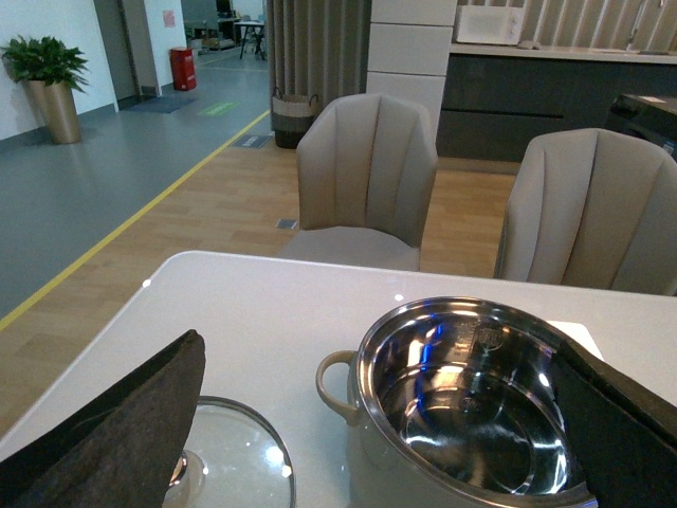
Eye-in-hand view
How far forward along the tool axis does the lid at (x=234, y=465) sit relative to the gripper's fingertips? Measure in cm. Format: JSON
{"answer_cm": 20.3}
Where's the lid at (x=234, y=465) relative to the claw, left or right? Format: JSON
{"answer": "left"}
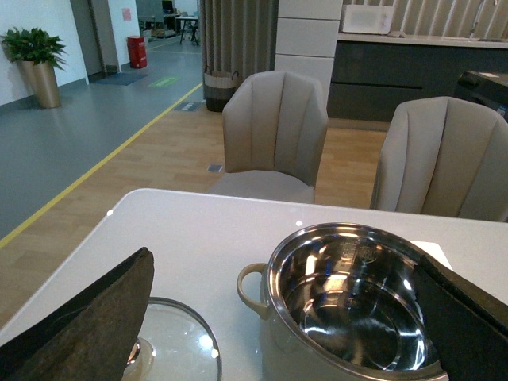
How far forward along the tool axis does the lid at (x=178, y=337) sit relative to the gripper's fingertips? Measure in cm. Format: JSON
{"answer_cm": 22.0}
Where's the lid at (x=178, y=337) relative to the claw, left or right? Format: JSON
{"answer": "left"}
